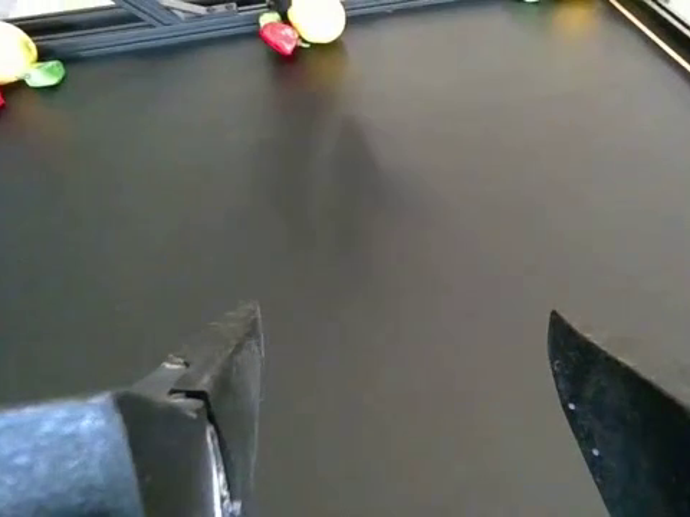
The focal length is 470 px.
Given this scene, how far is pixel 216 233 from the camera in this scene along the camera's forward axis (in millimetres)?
359

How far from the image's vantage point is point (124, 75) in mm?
505

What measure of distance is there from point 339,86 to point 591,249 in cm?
27.9

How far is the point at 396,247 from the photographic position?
1.095 feet

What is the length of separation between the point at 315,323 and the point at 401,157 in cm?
16.7

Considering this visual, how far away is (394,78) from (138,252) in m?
0.284

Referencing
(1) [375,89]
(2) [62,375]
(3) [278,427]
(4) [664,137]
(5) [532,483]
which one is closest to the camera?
(5) [532,483]

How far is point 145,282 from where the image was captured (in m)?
0.338

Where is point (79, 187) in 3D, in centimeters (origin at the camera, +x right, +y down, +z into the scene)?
(-21.9, -5.9, 40.5)

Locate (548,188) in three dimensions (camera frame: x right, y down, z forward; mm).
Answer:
(159, -55, 353)

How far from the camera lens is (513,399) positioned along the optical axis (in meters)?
0.260

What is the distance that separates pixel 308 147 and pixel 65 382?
0.809ft

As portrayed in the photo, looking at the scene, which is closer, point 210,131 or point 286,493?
point 286,493

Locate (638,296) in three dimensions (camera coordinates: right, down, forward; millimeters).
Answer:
(193, 25, 290)

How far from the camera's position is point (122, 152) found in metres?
0.427

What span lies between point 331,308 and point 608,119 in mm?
299

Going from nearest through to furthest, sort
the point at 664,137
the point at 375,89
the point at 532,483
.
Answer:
the point at 532,483 < the point at 664,137 < the point at 375,89

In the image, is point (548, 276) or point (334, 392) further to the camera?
point (548, 276)

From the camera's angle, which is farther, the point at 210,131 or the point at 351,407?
the point at 210,131

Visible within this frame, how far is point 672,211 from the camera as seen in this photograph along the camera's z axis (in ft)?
1.074

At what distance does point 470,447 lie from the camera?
0.248 meters

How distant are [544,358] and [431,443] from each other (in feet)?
0.280

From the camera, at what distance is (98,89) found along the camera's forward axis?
492 mm
